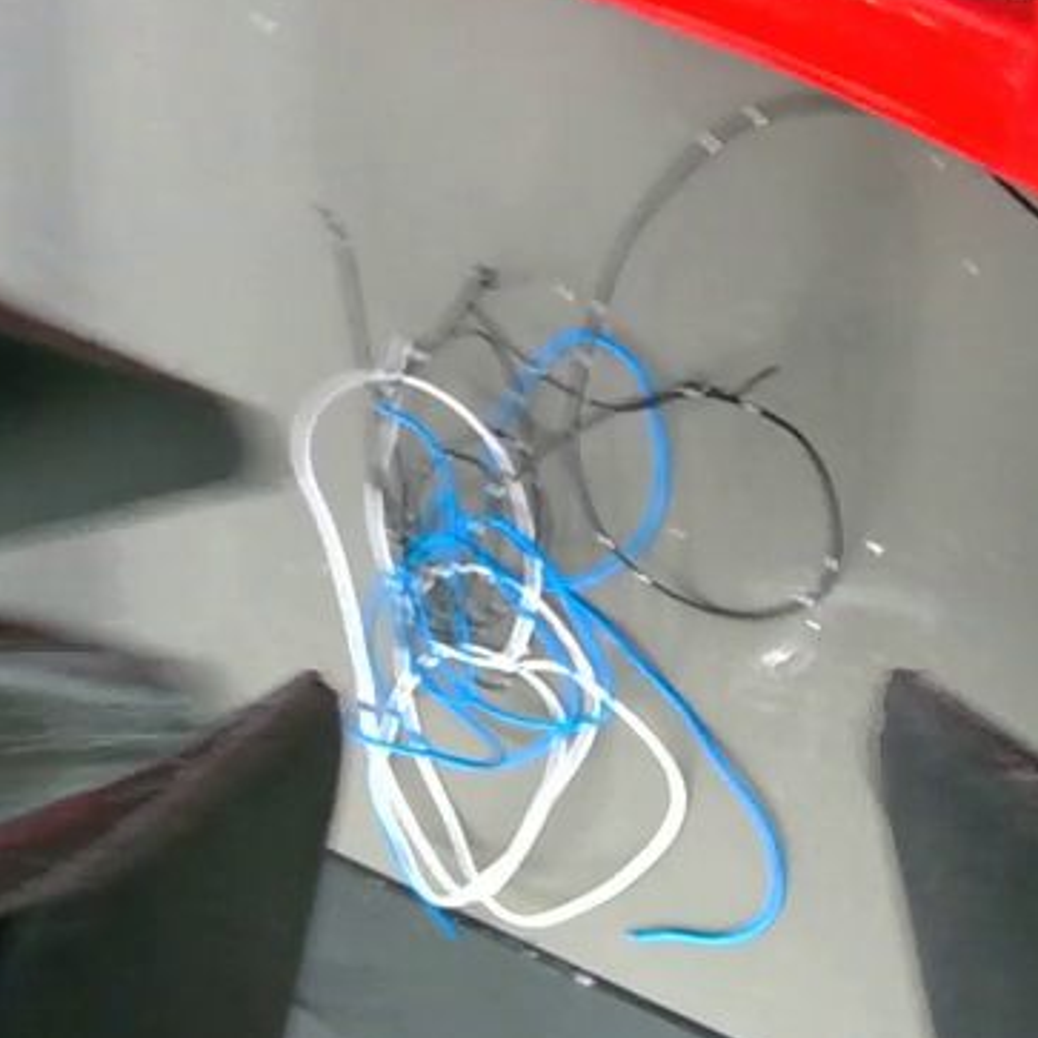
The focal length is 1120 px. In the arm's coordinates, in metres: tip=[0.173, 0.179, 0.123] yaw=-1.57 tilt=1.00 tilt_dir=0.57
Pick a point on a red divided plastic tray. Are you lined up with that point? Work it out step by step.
Red divided plastic tray: pixel (945, 15)
Where the gripper would land if it went straight down: (965, 599)
Error right in the image: about 0.015 m
Error up in the image: about 0.103 m
Image right, in the arm's axes = (cos(yaw), sin(yaw)) = (cos(-1.57), sin(-1.57)) = (0.001, -1.000)
Image up, in the arm's axes = (-sin(yaw), cos(yaw)) = (1.000, 0.001)
Move = error right * image right + error up * image up = 0.015 * (0.001, -1.000) + 0.103 * (1.000, 0.001) = (0.103, -0.015) m
Target = tip + move = (0.173, 0.179) + (0.103, -0.015) = (0.276, 0.164) m
Length of the move = sqrt(0.103^2 + (-0.015)^2) = 0.104 m
Lined up (within 0.02 m)? 0.104 >= 0.02, so no
